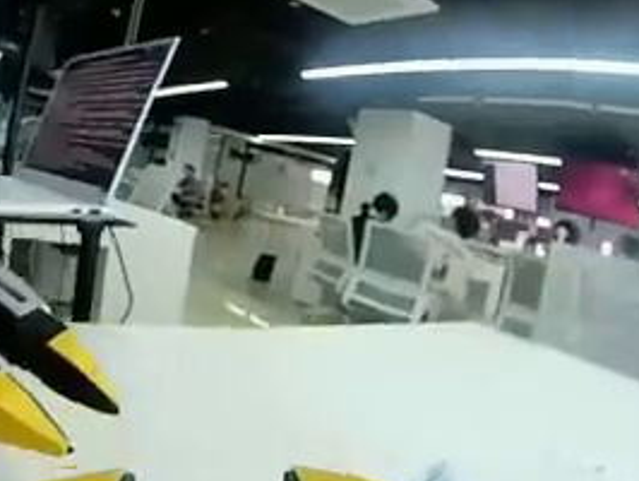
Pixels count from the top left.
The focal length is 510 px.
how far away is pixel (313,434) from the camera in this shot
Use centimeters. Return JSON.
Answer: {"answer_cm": 51.7}
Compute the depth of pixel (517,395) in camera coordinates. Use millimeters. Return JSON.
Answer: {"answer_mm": 778}
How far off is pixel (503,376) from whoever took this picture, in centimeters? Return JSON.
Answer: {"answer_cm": 89.4}
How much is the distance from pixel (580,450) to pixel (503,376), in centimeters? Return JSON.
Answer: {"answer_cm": 32.3}
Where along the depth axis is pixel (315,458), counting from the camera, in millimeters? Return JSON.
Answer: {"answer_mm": 460}
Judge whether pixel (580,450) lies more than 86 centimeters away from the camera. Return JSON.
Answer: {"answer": false}
